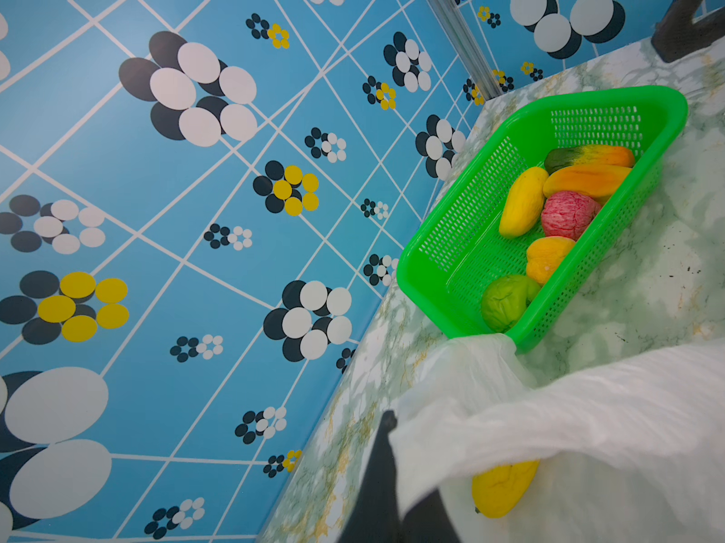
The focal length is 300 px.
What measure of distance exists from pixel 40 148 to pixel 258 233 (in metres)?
0.27

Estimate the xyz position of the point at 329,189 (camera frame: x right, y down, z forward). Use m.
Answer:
(-0.062, -0.156, 0.610)

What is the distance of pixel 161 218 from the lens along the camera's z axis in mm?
486

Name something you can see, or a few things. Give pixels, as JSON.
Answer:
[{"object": "green mesh basket", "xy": [601, 94]}]

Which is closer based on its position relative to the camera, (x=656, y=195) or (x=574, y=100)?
(x=656, y=195)

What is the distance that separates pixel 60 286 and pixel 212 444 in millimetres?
309

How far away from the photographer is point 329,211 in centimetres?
61.5

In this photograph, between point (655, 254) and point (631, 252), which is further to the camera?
point (631, 252)

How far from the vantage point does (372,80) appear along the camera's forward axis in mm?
628

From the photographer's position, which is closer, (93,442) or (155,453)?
(93,442)

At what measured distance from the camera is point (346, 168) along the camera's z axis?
2.042 ft

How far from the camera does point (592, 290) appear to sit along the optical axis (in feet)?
1.14

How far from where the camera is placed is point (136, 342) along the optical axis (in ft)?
1.61

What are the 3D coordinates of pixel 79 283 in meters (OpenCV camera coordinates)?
(-0.372, 0.012, 0.454)

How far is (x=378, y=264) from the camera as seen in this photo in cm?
68.3

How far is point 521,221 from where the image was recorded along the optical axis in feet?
1.42

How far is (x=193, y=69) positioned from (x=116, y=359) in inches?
16.34

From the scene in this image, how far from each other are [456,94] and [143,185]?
2.274 feet
